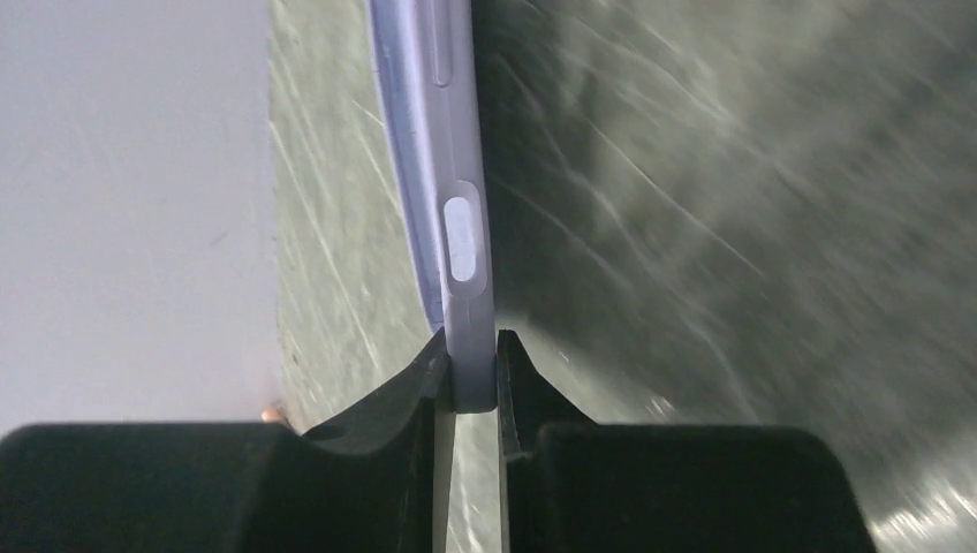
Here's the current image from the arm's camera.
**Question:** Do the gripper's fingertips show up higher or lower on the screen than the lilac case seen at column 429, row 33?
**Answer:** Lower.

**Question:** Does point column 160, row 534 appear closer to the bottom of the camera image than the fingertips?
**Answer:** Yes.

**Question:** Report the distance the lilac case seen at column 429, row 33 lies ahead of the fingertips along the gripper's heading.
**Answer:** About 16 millimetres.

